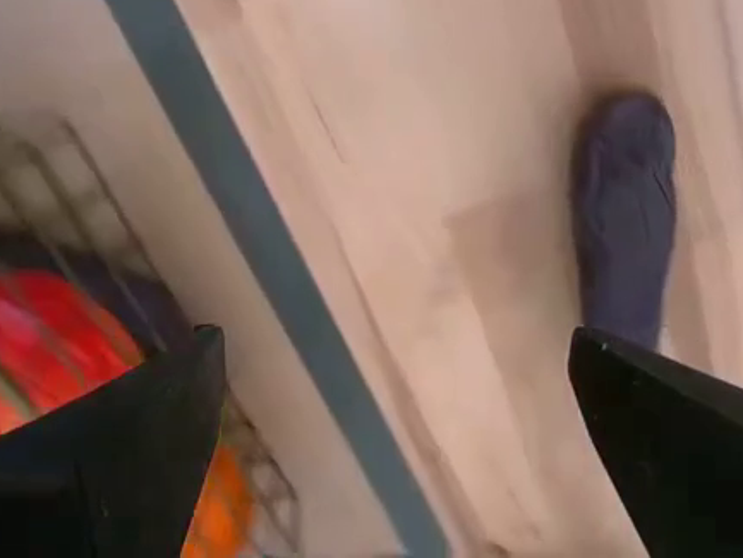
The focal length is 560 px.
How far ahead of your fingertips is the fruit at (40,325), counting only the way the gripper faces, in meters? The fruit at (40,325): 0.077 meters.
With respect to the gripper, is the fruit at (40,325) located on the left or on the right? The answer is left.
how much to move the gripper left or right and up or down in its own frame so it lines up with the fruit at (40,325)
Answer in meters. Go 0.121 meters to the left and 0.035 meters down.
